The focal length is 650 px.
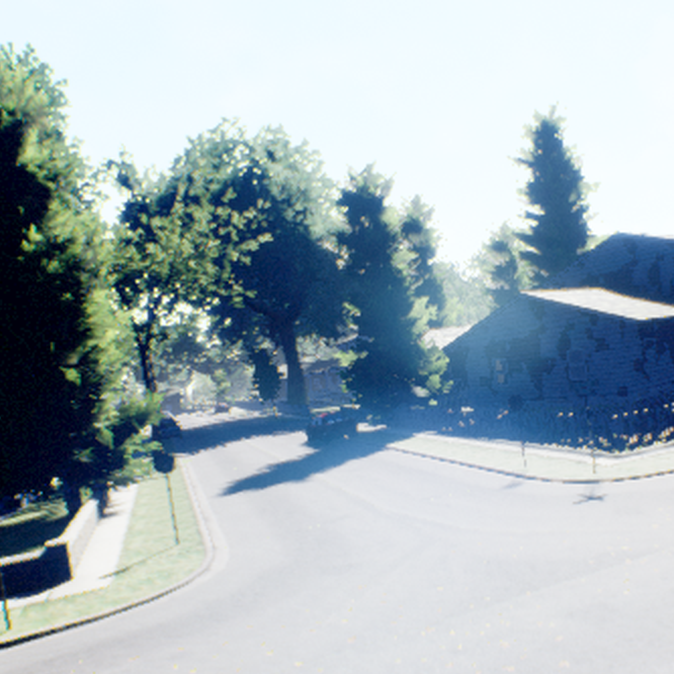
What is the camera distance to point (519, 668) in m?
7.20

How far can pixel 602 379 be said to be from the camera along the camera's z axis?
29.1 metres

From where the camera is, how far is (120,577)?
14.7m

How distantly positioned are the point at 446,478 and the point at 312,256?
1943 inches

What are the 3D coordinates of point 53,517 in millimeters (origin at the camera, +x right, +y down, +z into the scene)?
(-10206, 6823, 25925)

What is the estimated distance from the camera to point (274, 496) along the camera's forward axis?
2230 centimetres

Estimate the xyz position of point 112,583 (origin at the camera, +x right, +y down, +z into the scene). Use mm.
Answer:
(-4562, 5235, 14283)

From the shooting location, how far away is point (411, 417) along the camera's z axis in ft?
122

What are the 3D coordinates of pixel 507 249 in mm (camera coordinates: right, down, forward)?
(18808, -9375, 69310)

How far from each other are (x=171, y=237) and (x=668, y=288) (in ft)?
97.5

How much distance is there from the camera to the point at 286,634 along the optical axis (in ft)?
31.9

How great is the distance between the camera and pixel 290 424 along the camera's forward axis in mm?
58829

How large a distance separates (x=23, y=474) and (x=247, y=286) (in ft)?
148

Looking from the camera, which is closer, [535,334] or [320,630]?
[320,630]

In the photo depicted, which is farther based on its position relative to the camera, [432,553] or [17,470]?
[17,470]

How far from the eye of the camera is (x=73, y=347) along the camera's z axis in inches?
1006

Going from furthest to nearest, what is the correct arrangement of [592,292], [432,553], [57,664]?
[592,292] > [432,553] > [57,664]

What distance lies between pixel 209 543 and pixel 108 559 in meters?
2.42

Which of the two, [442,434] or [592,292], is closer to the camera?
[442,434]

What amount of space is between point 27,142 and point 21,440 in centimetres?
1021

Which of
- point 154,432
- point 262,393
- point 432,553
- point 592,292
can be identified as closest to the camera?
point 432,553

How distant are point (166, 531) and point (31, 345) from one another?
9.47 metres

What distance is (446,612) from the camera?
936 centimetres
